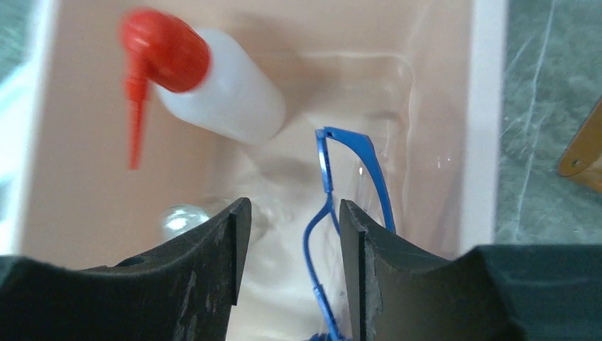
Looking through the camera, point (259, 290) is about 26.5 cm away.
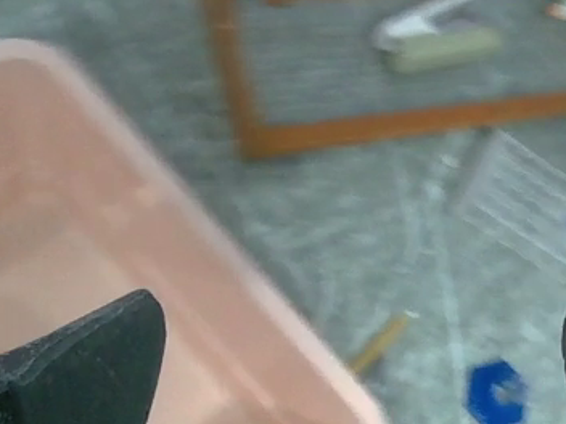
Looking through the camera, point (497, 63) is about 63.2 cm away.
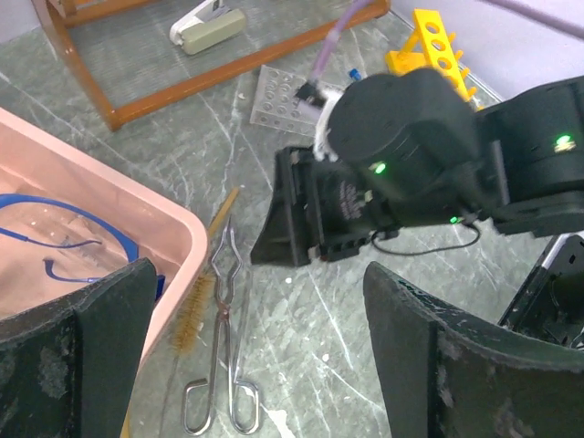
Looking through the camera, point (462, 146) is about 21.4 cm away.
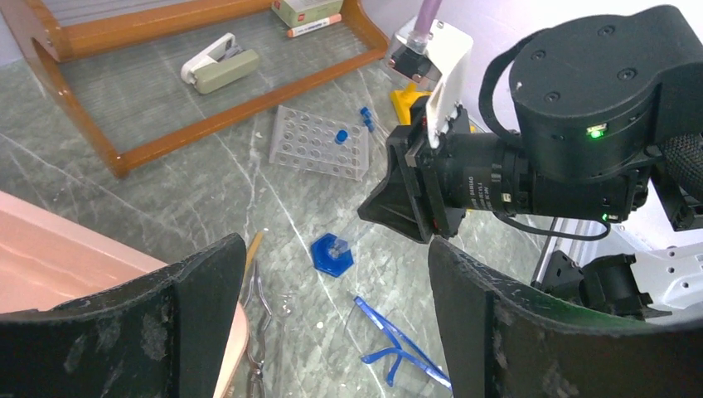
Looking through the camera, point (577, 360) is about 5.2 cm away.
